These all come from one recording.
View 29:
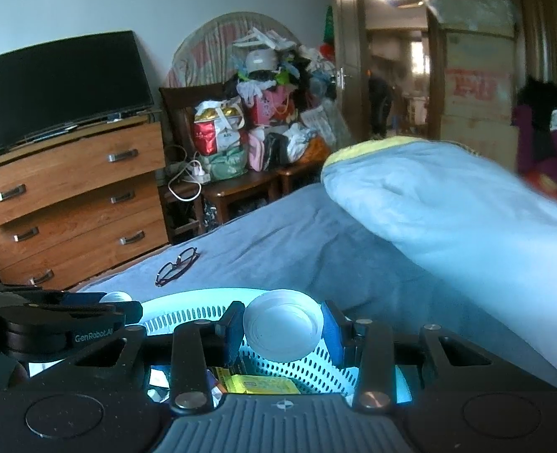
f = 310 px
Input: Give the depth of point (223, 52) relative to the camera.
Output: Maybe 1.64 m.
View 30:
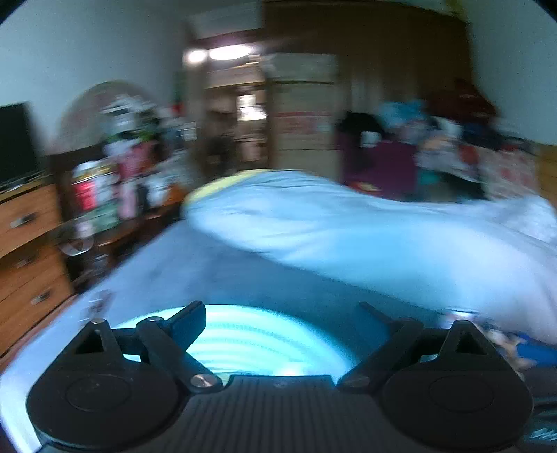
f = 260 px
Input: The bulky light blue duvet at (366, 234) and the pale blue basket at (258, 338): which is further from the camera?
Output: The bulky light blue duvet is the more distant one.
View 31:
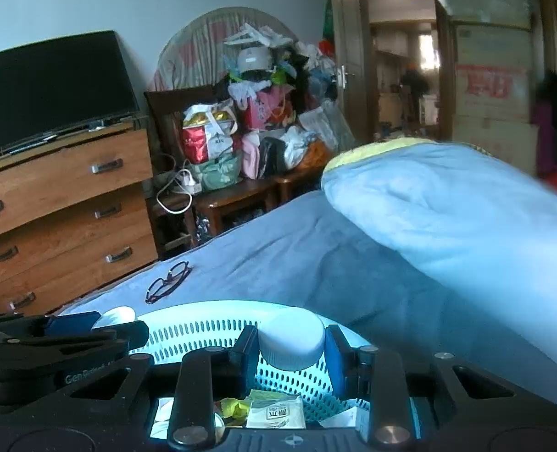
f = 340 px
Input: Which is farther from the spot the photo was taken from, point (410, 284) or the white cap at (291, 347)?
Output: The farther one is point (410, 284).
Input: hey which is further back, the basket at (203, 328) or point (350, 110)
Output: Point (350, 110) is more distant.
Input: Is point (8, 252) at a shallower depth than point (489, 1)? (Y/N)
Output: Y
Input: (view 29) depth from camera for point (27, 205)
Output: About 0.81 m from the camera.
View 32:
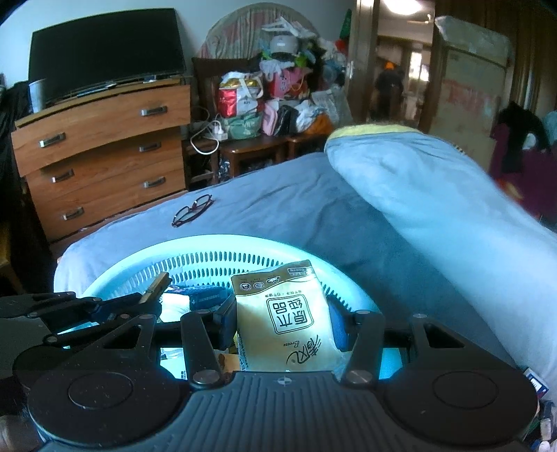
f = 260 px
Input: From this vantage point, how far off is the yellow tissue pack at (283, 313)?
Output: 0.13 m, roughly.
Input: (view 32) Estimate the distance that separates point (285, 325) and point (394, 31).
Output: Close to 2.81 m.
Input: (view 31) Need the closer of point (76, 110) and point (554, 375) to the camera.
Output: Pretty sure it's point (554, 375).
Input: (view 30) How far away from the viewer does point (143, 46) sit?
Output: Approximately 1.46 m.
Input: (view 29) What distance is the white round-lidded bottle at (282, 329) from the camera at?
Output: That's 0.12 m.
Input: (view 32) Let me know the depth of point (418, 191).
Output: 0.64 m, roughly.
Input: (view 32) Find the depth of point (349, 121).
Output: 1.88 m, roughly.
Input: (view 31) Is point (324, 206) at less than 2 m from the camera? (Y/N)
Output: Y
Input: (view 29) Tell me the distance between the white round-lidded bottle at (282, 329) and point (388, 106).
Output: It comes to 2.62 m.
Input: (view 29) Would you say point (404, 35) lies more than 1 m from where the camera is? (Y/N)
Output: Y
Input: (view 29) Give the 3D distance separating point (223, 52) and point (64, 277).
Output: My estimate is 1.46 m.
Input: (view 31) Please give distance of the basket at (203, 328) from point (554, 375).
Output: Looks like 0.51 m.
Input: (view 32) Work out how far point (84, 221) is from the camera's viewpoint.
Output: About 0.92 m.
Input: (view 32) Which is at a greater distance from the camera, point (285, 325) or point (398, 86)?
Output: point (398, 86)
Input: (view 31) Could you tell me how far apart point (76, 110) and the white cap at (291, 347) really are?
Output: Around 1.39 m.
